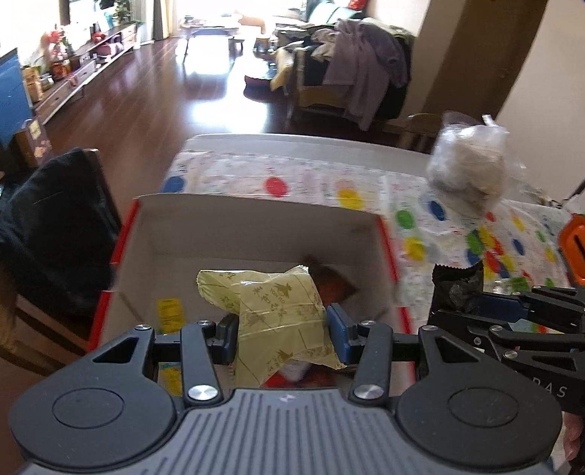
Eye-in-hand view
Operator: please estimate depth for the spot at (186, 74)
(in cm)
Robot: Looks like 243.1cm.
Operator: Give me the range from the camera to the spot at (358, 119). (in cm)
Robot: 182.8cm.
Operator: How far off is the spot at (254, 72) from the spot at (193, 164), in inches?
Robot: ~88.6in
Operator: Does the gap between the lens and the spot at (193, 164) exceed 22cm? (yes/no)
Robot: yes
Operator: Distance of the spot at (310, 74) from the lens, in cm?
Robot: The depth is 162.8cm.
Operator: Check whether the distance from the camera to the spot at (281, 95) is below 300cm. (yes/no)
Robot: yes
